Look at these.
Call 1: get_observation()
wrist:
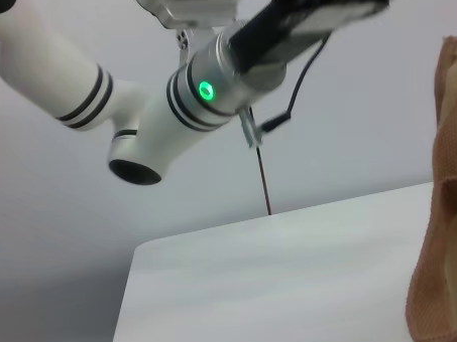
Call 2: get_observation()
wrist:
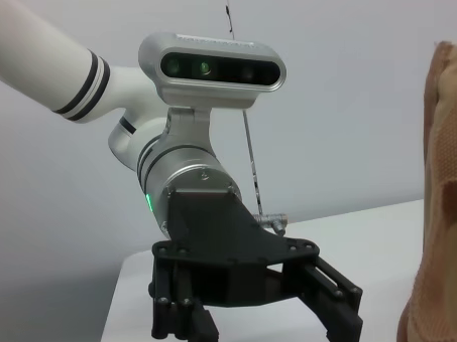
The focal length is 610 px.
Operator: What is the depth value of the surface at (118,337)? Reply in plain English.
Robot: The camera is 62.0 cm from the surface at (118,337).
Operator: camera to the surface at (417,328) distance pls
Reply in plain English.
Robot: About 30.3 cm.
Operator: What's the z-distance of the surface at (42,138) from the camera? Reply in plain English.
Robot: Looks like 81.3 cm.
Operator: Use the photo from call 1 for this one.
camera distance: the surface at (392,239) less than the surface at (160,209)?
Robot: Yes
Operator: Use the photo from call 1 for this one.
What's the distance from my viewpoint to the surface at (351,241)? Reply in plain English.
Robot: Depth: 73.0 cm.
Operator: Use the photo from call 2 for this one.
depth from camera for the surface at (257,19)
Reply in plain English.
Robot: It's about 79.5 cm away.
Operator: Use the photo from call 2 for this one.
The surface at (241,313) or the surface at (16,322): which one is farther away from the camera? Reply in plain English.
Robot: It's the surface at (16,322).
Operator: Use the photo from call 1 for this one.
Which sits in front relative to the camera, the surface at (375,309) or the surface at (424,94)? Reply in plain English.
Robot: The surface at (375,309), by the look of it.
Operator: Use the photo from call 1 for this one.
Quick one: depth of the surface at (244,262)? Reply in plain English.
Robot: About 73.9 cm from the camera.
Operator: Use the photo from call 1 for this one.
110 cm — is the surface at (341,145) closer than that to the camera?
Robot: Yes
